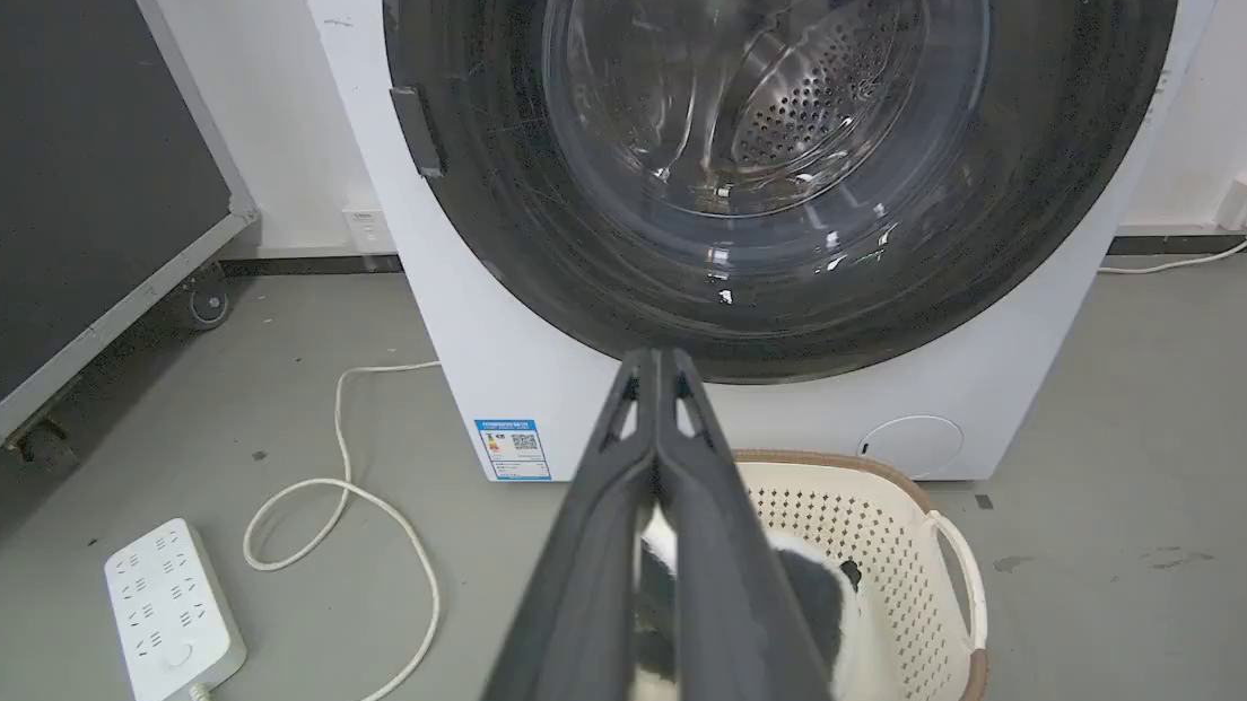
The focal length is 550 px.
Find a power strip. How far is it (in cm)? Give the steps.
Location: (182, 642)
Opposite edges: (121, 644), (224, 600)
Apparent size = √((224 - 121)² + (644 - 600)²) = 112 px
Actual size ≈ 10.9 cm
Depth = focal length · actual size / apparent size = 550 · 10.9 / 112 = 53.5 cm
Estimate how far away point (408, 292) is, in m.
1.088
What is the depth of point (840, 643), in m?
0.436
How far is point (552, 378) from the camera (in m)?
0.558
